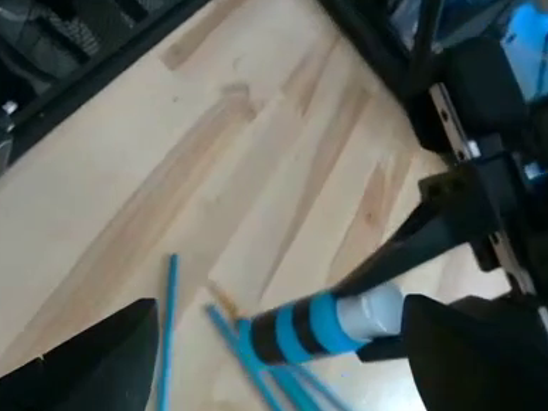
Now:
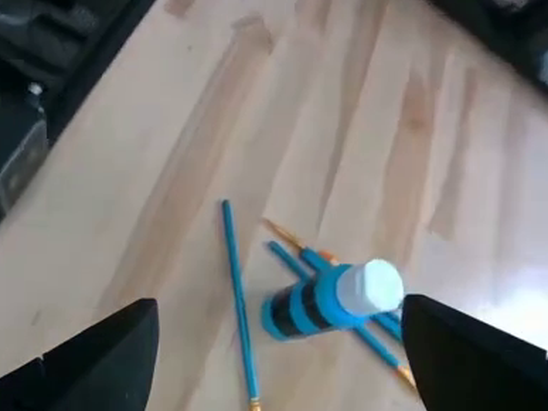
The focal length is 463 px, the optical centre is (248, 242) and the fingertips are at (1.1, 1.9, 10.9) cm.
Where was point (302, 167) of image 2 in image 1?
[256, 239]
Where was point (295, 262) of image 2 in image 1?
[228, 331]
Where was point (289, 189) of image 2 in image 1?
[239, 257]
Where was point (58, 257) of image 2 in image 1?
out of view
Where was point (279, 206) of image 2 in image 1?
[226, 271]
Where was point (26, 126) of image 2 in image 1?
out of view
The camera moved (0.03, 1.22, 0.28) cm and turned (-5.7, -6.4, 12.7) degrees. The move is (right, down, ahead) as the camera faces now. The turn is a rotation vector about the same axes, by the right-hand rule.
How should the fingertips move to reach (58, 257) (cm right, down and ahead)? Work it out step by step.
In image 1: out of view, so can't triangulate
Depth ≈ 26.1 cm
Right of the camera = (x − centre x) × depth / focal length = (58 − 248) × 26.1 / 463 = -10.7 cm
Down from the camera = (y − centre y) × depth / focal length = (257 − 242) × 26.1 / 463 = 0.8 cm
From the fingertips = (right, down, depth) − fingertips = (-10.7, 0.8, 26.1) − (1.1, 1.9, 10.9) = (-11.8, -1.1, 15.2) cm
Would closing now pinch that exact spot? no
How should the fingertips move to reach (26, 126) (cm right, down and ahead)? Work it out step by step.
In image 1: out of view, so can't triangulate
Depth ≈ 22.1 cm
Right of the camera = (x − centre x) × depth / focal length = (26 − 248) × 22.1 / 463 = -10.6 cm
Down from the camera = (y − centre y) × depth / focal length = (126 − 242) × 22.1 / 463 = -5.5 cm
From the fingertips = (right, down, depth) − fingertips = (-10.6, -5.5, 22.1) − (1.1, 1.9, 10.9) = (-11.7, -7.4, 11.2) cm
Would closing now pinch that exact spot? no
